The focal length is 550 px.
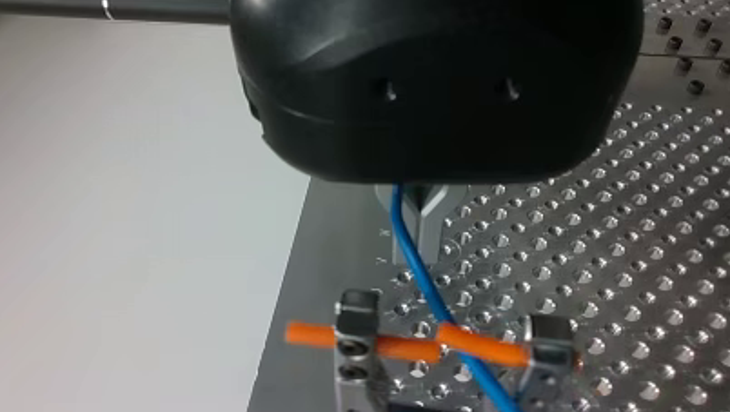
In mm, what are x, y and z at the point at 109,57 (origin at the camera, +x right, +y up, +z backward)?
(-198, 115, -438)

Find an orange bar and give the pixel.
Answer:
[398, 345]

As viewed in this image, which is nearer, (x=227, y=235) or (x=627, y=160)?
(x=227, y=235)

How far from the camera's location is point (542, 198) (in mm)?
319

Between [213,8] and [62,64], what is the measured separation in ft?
0.548

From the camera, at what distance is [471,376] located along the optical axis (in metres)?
0.243

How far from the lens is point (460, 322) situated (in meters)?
0.263

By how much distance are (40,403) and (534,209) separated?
263mm

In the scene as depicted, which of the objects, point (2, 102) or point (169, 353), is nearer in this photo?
point (169, 353)

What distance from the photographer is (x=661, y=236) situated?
11.69 inches

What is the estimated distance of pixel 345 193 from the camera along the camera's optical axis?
0.327 m

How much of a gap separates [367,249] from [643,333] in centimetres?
14.1

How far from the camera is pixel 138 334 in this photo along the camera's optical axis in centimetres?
26.4

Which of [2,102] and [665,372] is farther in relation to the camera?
[2,102]

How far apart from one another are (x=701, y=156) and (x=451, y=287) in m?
0.192

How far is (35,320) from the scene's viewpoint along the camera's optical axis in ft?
0.892

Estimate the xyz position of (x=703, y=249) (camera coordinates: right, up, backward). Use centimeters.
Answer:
(18.0, -2.3, -29.0)

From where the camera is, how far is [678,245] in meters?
0.293
